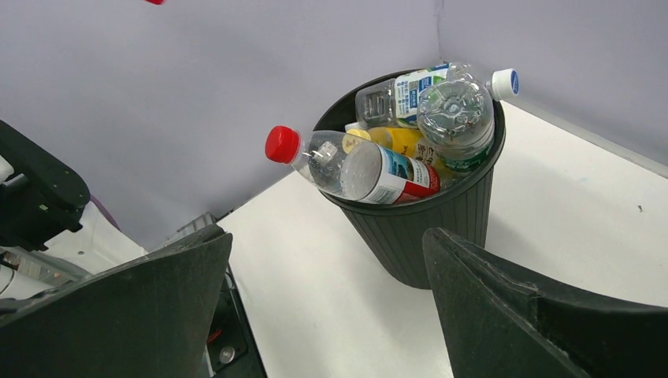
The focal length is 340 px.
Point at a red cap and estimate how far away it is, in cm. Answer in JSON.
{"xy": [281, 146], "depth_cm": 28.7}
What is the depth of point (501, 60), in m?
0.74
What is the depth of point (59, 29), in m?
0.53
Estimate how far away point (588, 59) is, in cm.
56.6
